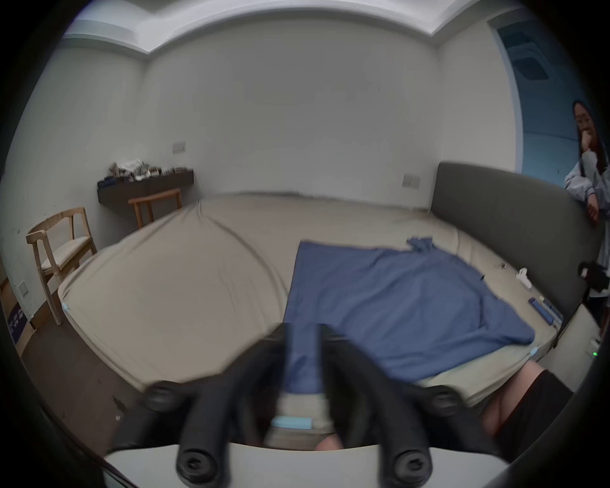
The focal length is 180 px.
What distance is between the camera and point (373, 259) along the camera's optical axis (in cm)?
56.4

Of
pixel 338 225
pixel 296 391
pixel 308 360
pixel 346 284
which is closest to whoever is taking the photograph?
pixel 296 391

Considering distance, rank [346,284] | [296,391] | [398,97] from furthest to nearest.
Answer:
[398,97]
[346,284]
[296,391]

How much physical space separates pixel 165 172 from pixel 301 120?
127.2 centimetres

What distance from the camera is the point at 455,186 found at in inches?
40.51

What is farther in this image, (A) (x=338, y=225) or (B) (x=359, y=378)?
(A) (x=338, y=225)

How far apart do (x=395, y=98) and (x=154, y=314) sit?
1.93 metres

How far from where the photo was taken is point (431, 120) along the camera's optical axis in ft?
3.61

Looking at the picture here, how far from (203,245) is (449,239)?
46.41 inches

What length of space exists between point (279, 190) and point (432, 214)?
1.37 m

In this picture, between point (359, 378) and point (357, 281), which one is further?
point (357, 281)

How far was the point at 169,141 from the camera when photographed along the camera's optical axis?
129.3 cm

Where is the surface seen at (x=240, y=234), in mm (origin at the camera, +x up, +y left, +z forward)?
(39, 252, 673)

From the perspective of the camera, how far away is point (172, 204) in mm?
1186

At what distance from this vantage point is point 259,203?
1159 millimetres

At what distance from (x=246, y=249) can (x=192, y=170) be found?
143.9 cm

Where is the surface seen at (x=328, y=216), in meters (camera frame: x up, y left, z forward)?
(0.155, -0.124, 0.973)

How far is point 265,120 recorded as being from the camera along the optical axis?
1.24 meters

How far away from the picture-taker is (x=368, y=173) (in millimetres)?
1382

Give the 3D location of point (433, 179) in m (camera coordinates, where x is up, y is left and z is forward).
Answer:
(0.601, -1.177, 1.328)

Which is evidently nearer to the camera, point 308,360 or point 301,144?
point 308,360

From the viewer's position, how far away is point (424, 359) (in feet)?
0.77

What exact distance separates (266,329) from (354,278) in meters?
0.26
